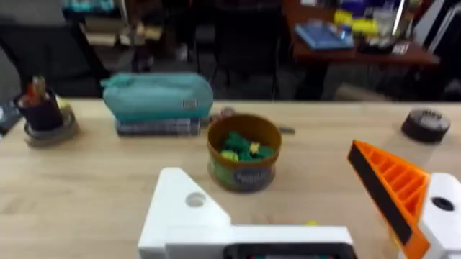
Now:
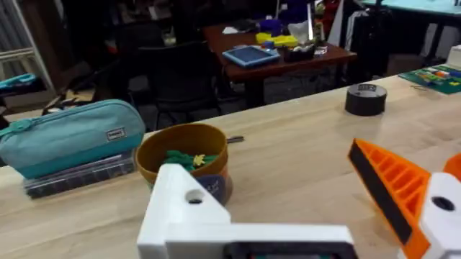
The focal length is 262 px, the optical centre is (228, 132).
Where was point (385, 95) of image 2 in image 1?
[447, 128]
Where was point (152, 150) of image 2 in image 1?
[217, 129]
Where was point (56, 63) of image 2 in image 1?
out of view
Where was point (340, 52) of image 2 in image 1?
[421, 53]
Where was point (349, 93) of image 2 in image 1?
[410, 117]
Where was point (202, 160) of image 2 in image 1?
[257, 149]
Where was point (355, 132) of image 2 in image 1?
[401, 156]
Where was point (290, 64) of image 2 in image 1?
[362, 57]
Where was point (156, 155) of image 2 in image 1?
[220, 133]
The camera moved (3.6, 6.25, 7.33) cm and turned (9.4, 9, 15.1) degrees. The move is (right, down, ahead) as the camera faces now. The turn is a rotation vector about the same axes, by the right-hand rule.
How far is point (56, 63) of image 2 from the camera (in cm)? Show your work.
Same point in image 1: out of view, so can't triangulate
Estimated depth: about 283.6 cm
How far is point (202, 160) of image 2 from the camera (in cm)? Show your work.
Same point in image 1: (257, 149)
Lens distortion: small
With the camera's turn undone = (257, 149) rotated by (-9.4, -9, -15.1) degrees = (225, 189)
Parallax in y = 189 - 160 = 29 px
Pixels from centre = 189 - 132 = 57 px
Depth = (focal length * move down - pixels from centre * move ahead) / parallax = (262 * 6.25 - 57 * 7.33) / 29 = (1637.5 - 417.81) / 29 = 1219.69 / 29 = 42.1 cm
